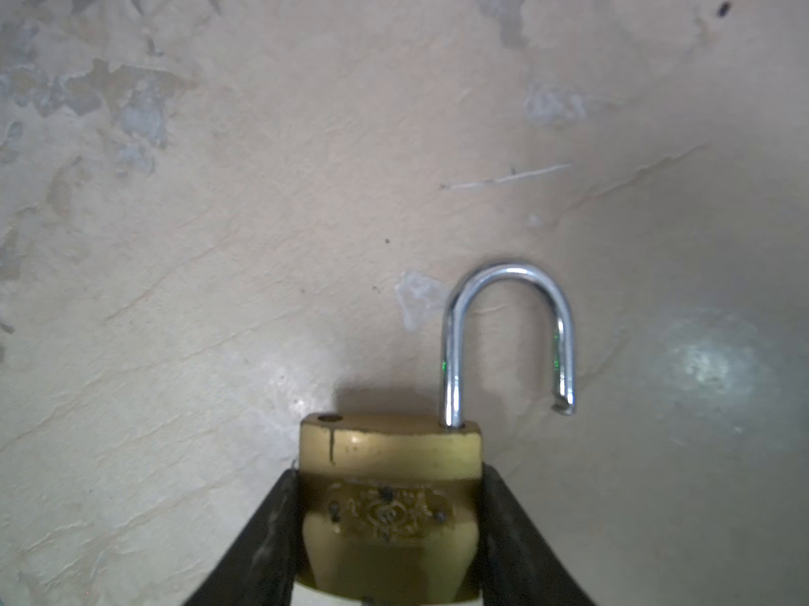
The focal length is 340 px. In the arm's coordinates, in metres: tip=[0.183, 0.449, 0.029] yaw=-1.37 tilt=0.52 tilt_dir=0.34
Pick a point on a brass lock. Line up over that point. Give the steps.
Brass lock: pixel (388, 470)
Going straight down, the gripper lands at: (384, 493)
Error right in the image: about 0.001 m
Error up in the image: about 0.011 m
Image right, in the arm's axes = (cos(yaw), sin(yaw)) = (cos(-1.37), sin(-1.37)) = (0.199, -0.980)
Image up, in the arm's axes = (-sin(yaw), cos(yaw)) = (0.980, 0.199)
Move = error right * image right + error up * image up = 0.001 * (0.199, -0.980) + 0.011 * (0.980, 0.199) = (0.011, 0.001) m
New position = tip + move = (0.183, 0.449) + (0.011, 0.001) = (0.194, 0.450) m
Distance to move = sqrt(0.011^2 + 0.001^2) = 0.011 m
Lined up to begin with (within 0.02 m)? 0.011 < 0.02, so yes
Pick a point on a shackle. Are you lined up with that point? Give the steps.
Shackle: pixel (496, 272)
Going straight down, the gripper lands at: (384, 493)
Error right in the image: about 0.033 m
Error up in the image: about 0.059 m
Image right, in the arm's axes = (cos(yaw), sin(yaw)) = (cos(-1.37), sin(-1.37)) = (0.199, -0.980)
Image up, in the arm's axes = (-sin(yaw), cos(yaw)) = (0.980, 0.199)
Move = error right * image right + error up * image up = 0.033 * (0.199, -0.980) + 0.059 * (0.980, 0.199) = (0.064, -0.021) m
New position = tip + move = (0.183, 0.449) + (0.064, -0.021) = (0.247, 0.428) m
Distance to move = sqrt(0.064^2 + (-0.021)^2) = 0.067 m
Lined up (within 0.02 m)? 0.067 >= 0.02, so no
